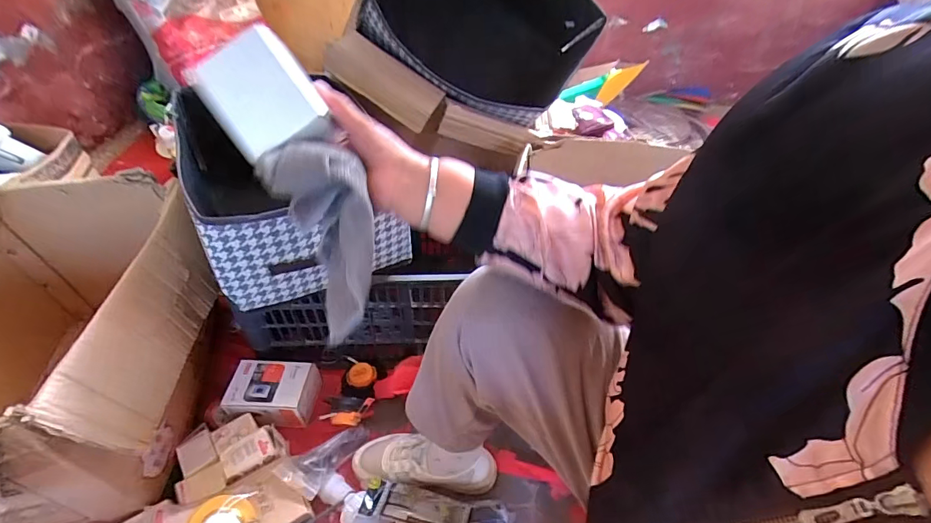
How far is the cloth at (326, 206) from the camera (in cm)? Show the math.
Edges: (281, 145), (358, 326)
True size ≈ 16.6 cm
Size in the image = √((358 − 281)² + (326 − 145)²) = 197 px
Focal length ≈ 430 px
Depth = focal length × true size / size in the image = 430 × 16.6 / 197 = 36.2 cm
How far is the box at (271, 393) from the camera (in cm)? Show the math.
Edges: (223, 393), (319, 393)
True size ≈ 17.9 cm
Size in the image = 319 − 223 = 96 px
Depth = focal length × true size / size in the image = 430 × 17.9 / 96 = 80.2 cm
